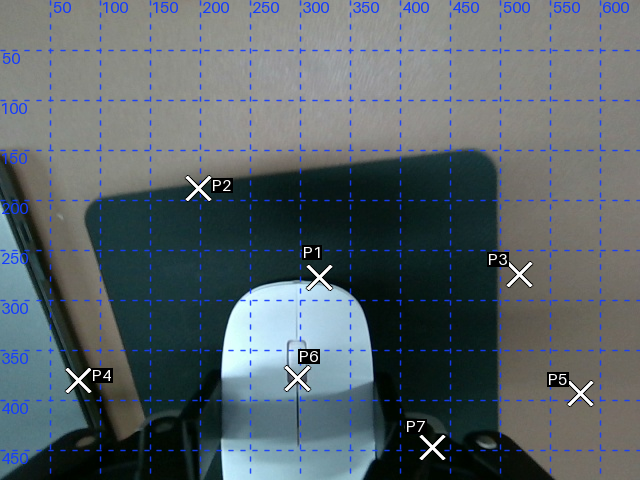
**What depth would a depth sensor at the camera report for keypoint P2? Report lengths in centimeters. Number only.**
14.9

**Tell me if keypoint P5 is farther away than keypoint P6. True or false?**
True.

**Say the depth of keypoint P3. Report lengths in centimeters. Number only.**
15.6

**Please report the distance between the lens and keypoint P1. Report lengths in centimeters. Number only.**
15.7

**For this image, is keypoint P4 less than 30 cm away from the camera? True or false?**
True.

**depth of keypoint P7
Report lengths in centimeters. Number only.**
10.6

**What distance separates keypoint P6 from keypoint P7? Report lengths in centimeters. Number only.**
5.6

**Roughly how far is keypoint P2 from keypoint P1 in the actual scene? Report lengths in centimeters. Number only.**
5.9

